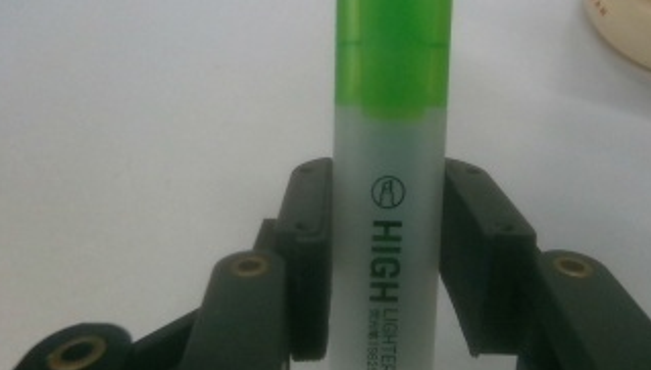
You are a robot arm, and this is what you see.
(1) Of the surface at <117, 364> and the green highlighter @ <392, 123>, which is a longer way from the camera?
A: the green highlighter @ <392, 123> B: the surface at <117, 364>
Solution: A
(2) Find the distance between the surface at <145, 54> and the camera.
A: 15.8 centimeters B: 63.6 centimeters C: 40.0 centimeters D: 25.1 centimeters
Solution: D
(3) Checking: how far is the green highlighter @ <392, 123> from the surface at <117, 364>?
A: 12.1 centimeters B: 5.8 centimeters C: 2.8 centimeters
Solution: B
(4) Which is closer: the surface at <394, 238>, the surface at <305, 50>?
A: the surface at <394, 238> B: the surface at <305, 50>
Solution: A
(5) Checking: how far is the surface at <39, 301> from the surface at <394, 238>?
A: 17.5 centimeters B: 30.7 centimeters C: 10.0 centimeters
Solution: A
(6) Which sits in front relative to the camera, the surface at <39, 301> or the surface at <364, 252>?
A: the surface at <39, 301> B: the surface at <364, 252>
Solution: B
